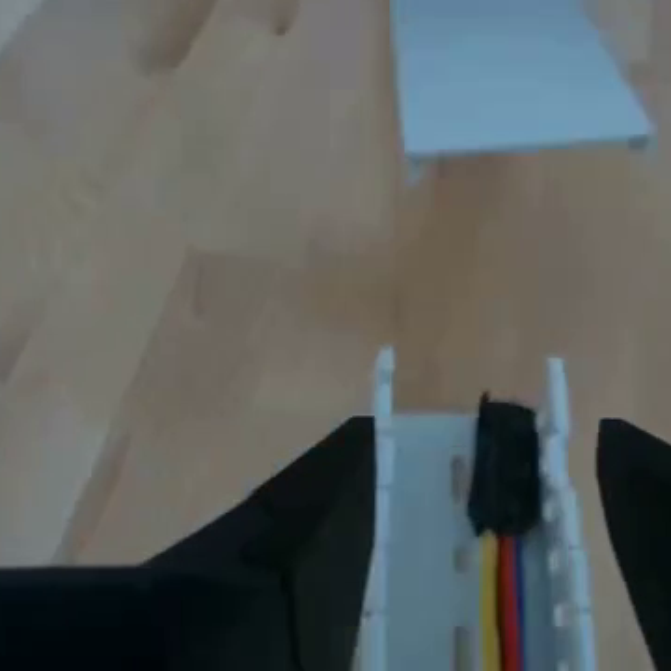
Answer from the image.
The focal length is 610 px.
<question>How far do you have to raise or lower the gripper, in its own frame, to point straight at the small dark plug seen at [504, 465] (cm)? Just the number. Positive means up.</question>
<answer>-4.5</answer>
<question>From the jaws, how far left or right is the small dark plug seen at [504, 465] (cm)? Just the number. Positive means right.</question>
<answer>+1.4</answer>
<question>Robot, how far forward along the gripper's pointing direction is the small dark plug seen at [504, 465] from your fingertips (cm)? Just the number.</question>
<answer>6.4</answer>
